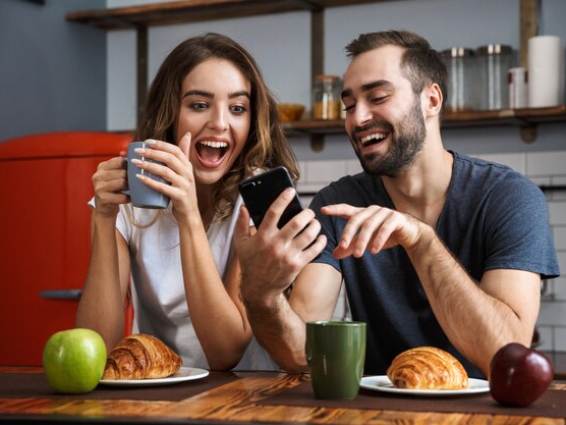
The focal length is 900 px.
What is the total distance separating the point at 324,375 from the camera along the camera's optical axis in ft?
4.37

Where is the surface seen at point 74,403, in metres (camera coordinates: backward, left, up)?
(-1.31, 0.30, -0.28)

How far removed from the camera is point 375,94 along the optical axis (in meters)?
2.04

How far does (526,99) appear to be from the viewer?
344 cm

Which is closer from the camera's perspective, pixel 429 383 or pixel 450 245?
pixel 429 383

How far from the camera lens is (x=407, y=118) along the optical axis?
2039mm

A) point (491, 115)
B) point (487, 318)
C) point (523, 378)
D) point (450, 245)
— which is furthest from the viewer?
point (491, 115)

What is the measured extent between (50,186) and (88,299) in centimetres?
164

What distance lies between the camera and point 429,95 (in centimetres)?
216

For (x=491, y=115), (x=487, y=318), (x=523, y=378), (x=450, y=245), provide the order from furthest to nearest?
(x=491, y=115), (x=450, y=245), (x=487, y=318), (x=523, y=378)

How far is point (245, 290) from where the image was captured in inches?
64.4

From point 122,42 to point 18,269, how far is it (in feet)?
4.45

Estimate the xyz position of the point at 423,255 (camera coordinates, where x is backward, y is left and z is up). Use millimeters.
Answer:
(-1672, -262, -79)

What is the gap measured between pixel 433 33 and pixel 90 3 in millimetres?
1671

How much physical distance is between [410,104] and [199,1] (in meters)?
2.09

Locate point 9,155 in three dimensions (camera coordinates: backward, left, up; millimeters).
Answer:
(-3541, 1075, 224)

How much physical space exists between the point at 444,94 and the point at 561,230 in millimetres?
1453

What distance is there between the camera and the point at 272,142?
7.22 ft

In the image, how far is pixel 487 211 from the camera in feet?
6.34

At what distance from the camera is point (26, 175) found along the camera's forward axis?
3.54 metres

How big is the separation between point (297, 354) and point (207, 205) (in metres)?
0.56

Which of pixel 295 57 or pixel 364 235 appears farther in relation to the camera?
pixel 295 57

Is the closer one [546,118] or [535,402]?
[535,402]
